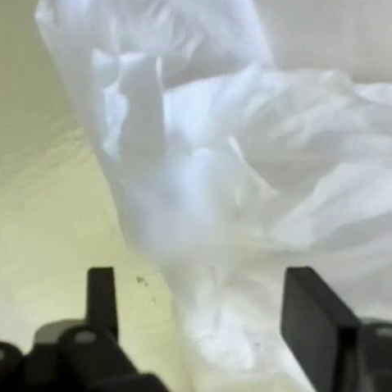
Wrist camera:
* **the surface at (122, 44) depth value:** 15.9 cm.
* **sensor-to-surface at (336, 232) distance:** 17.9 cm.
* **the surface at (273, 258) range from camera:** 18.4 cm.
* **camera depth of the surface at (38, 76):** 18.8 cm.
